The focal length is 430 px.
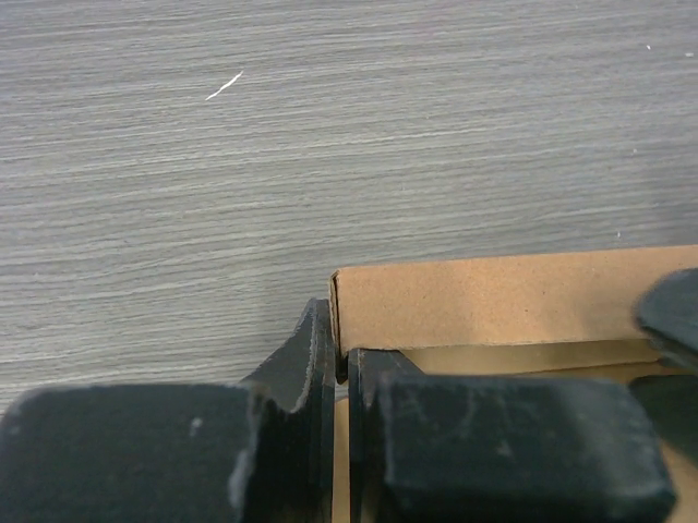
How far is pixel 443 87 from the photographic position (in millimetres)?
229

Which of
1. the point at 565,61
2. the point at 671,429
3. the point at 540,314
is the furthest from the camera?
the point at 565,61

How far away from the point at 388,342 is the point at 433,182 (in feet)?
0.424

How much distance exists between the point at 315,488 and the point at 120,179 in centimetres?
19.9

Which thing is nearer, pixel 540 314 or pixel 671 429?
pixel 540 314

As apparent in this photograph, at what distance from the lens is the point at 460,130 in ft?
0.721

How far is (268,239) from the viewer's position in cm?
20.2

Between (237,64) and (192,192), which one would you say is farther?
(237,64)

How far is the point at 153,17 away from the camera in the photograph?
0.248 metres

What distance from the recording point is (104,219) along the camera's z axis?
20.6 centimetres

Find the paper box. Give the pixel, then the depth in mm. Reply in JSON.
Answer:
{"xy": [491, 294], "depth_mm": 102}

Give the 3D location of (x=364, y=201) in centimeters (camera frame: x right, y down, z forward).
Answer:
(0.7, -3.0, 20.7)

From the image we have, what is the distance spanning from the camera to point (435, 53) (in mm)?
236

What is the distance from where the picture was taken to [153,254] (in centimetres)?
20.0

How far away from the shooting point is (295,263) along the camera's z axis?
198 millimetres

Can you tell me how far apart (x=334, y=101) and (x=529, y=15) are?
127mm

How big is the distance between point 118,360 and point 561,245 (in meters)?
0.206

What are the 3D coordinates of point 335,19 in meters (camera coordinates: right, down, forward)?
(-0.009, -0.141, 0.245)
